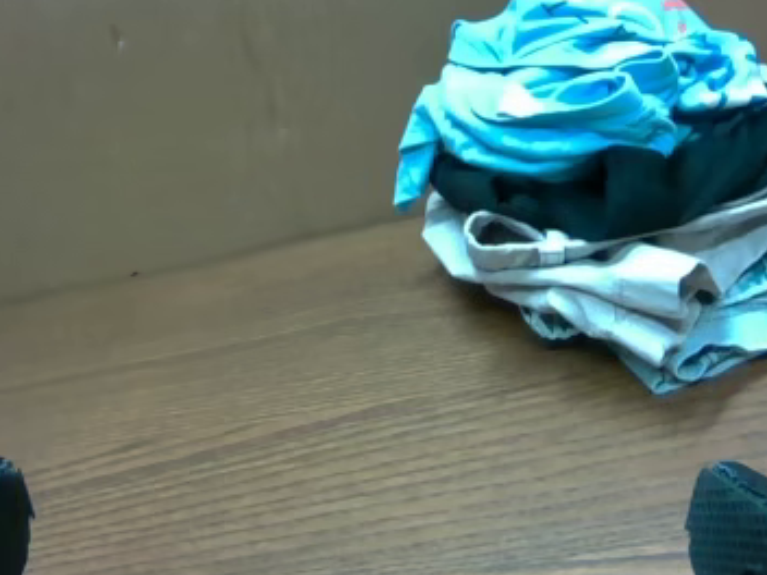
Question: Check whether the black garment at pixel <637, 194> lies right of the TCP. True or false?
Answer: True

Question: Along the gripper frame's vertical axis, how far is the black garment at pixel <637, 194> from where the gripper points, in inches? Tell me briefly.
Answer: Move 2.0 inches down.

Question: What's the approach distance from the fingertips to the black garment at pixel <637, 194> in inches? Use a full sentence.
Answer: Along the tool axis, the black garment at pixel <637, 194> sits beyond the tool tip by 9.8 inches.

